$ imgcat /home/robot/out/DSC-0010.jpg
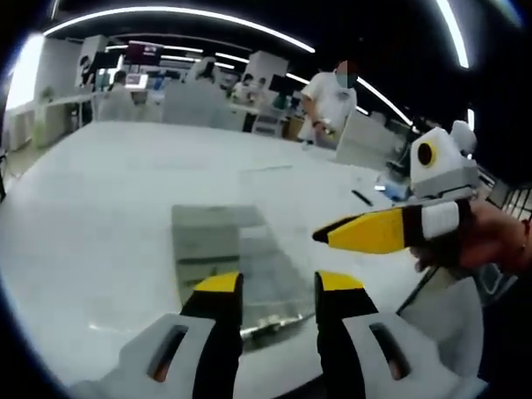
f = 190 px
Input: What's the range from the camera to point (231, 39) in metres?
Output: 3.58 metres
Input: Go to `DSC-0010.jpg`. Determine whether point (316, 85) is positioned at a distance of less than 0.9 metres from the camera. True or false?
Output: false
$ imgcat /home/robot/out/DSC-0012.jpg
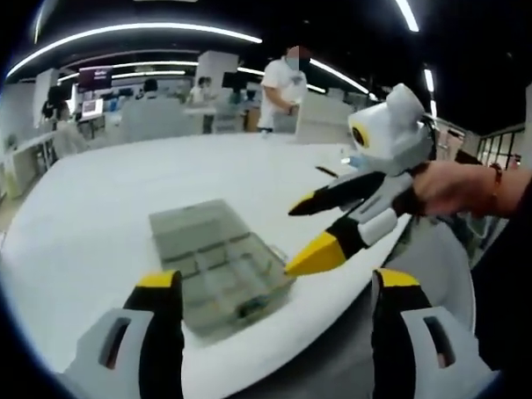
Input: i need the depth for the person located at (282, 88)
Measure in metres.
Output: 1.38 metres
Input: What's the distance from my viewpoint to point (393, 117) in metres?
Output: 0.12 metres
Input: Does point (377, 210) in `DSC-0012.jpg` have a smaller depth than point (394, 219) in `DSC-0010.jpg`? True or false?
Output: false
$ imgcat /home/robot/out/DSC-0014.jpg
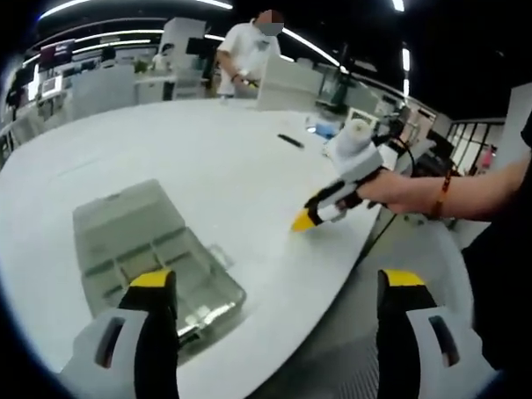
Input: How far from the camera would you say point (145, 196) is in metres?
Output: 0.25 metres
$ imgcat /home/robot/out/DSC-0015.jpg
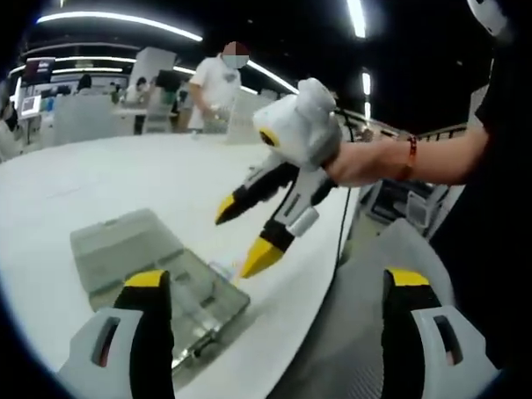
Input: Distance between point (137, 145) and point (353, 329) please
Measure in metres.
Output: 1.01 metres
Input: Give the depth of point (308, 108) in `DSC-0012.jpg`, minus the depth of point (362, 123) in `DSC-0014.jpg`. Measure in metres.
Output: 0.90 metres
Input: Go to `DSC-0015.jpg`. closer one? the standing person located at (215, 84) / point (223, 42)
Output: the standing person located at (215, 84)
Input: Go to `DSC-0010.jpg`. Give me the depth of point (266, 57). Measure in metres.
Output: 3.93 metres
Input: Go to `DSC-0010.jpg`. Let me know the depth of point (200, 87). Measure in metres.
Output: 1.01 metres
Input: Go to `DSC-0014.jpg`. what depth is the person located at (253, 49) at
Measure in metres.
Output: 1.12 metres
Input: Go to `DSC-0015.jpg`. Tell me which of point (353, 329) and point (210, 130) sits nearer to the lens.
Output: point (353, 329)
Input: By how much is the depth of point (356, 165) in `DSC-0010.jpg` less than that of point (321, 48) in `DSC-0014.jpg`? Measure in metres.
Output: 2.22 metres
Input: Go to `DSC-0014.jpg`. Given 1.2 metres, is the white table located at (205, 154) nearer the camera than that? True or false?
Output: true
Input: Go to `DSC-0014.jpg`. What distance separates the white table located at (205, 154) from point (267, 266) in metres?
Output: 0.34 metres
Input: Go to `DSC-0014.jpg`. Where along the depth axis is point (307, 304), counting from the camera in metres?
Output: 0.22 metres
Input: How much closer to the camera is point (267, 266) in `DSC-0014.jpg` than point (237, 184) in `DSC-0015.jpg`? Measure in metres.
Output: 0.34 metres
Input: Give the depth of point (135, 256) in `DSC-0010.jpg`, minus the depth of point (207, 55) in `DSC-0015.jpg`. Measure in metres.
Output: -3.21 metres
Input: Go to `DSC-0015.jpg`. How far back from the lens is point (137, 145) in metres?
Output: 0.73 metres
